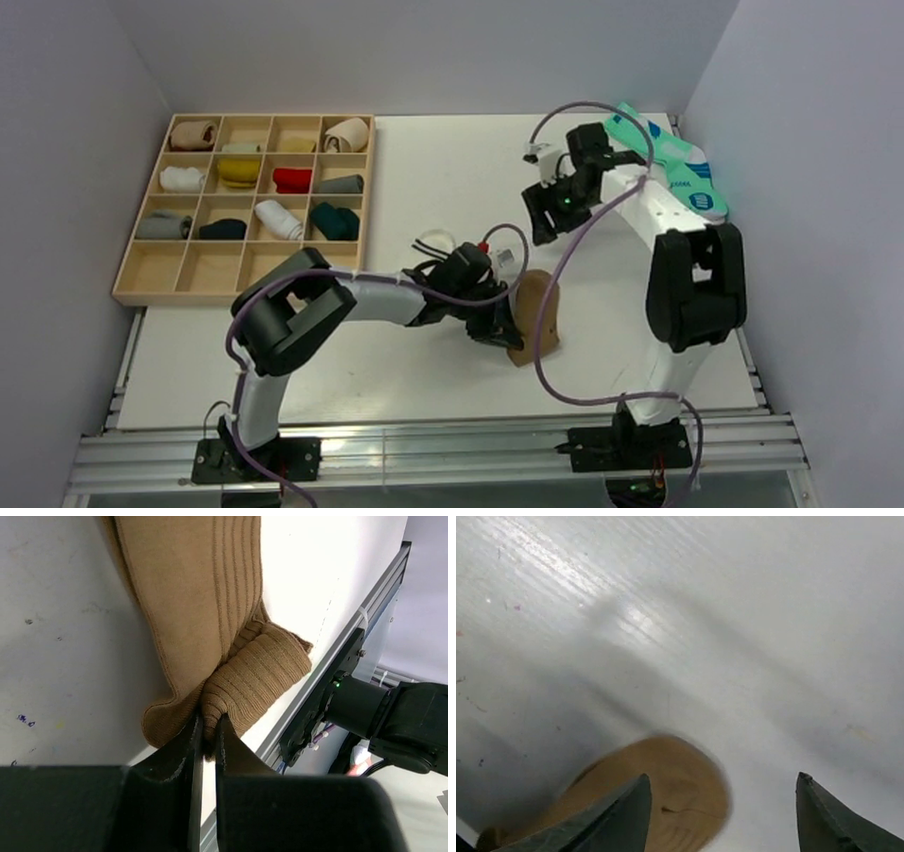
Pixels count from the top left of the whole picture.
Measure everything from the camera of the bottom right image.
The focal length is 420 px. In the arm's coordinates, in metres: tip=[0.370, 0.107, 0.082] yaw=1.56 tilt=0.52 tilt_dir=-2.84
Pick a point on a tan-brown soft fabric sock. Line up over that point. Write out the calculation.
Tan-brown soft fabric sock: at (675, 788)
Where the gripper would land: (751, 718)
Error right in the image ~ -0.042 m
Error up in the image ~ -0.040 m
Image right, in the arm's axes = (cos(yaw), sin(yaw)) = (cos(1.56), sin(1.56)) = (0.011, 1.000)
Image up, in the arm's axes = (-sin(yaw), cos(yaw)) = (-1.000, 0.011)
Move = error right * image right + error up * image up = -0.042 * (0.011, 1.000) + (-0.040) * (-1.000, 0.011) = (0.040, -0.042) m
Target = tip + move = (0.370, 0.107) + (0.040, -0.042) = (0.410, 0.065) m
Distance to move = sqrt(0.040**2 + (-0.042)**2) = 0.058 m
Lined up to begin with (within 0.02 m)? 0.058 >= 0.02, so no
